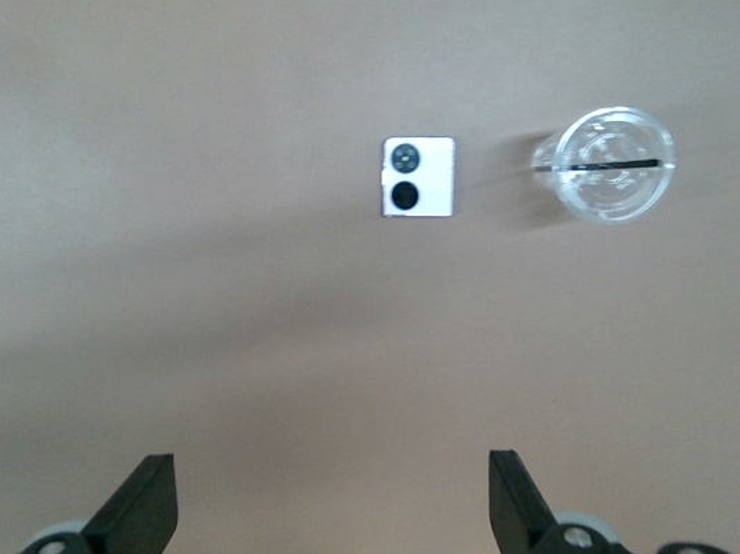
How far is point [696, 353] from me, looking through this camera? I'd estimate 62.6 cm.
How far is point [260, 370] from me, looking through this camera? I'd estimate 64.6 cm.
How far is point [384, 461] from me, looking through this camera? I'd estimate 67.0 cm.
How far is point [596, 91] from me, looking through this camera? I'd estimate 56.0 cm.
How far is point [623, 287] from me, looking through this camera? I'd estimate 61.0 cm.
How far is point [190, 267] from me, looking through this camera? I'd estimate 61.9 cm.
